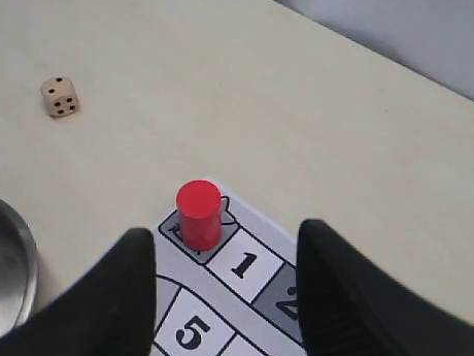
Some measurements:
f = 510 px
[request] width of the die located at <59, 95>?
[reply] roughly 3 cm
